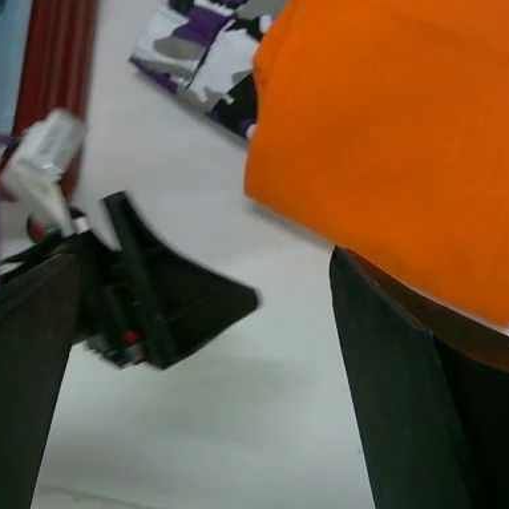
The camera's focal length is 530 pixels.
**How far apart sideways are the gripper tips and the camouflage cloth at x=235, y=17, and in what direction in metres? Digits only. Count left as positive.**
-0.021

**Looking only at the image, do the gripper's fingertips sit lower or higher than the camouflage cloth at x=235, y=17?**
lower

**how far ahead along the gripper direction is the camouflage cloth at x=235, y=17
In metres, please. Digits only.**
0.410

